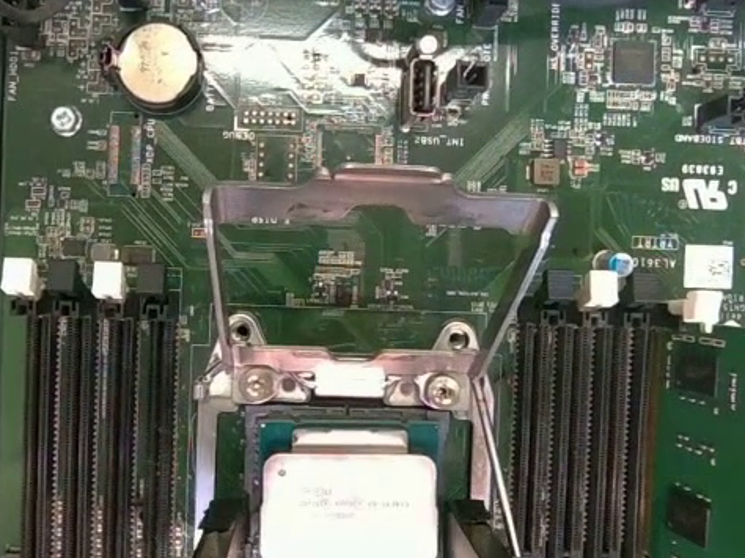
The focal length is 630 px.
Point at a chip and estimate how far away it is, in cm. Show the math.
Pixel: (632, 54)
Edge pixels: (633, 41), (633, 84)
Span in pixels = 84 - 41 = 43 px
Actual span ~ 1.1 cm
Depth = focal length * actual span / span in pixels = 630 * 1.1 / 43 = 16.1 cm
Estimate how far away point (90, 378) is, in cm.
15.7
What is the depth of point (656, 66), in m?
0.163
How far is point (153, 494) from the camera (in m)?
0.159
